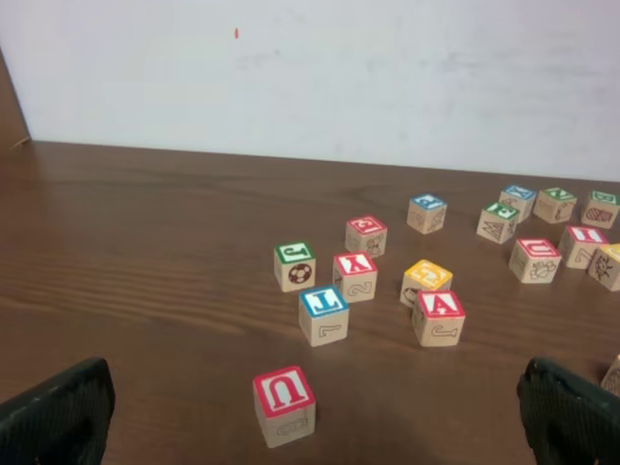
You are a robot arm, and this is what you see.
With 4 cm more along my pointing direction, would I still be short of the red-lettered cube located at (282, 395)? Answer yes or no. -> Yes
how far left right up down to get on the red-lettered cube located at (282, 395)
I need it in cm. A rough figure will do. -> Left by 2 cm / down by 12 cm
